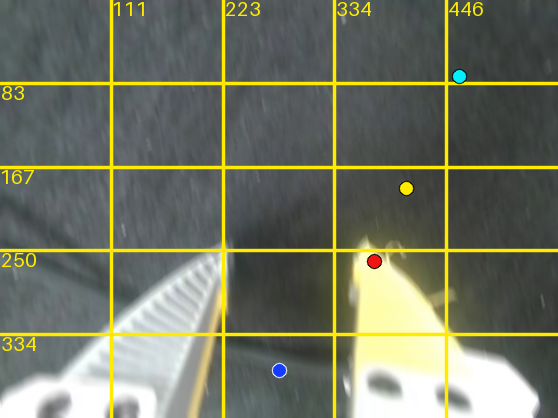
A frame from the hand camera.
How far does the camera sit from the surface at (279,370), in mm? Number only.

138

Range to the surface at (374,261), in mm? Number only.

114

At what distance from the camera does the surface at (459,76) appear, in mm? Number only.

114

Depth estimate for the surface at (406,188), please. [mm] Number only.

122

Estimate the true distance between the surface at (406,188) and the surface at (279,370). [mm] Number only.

75

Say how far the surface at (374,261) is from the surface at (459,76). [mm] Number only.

58

